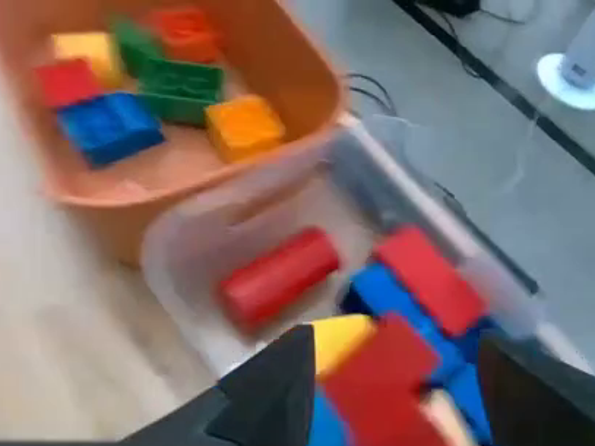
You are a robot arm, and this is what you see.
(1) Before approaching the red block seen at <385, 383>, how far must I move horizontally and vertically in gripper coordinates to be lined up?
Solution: right 0.2 centimeters, down 5.5 centimeters
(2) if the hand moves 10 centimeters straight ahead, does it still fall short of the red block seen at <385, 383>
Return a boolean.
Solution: false
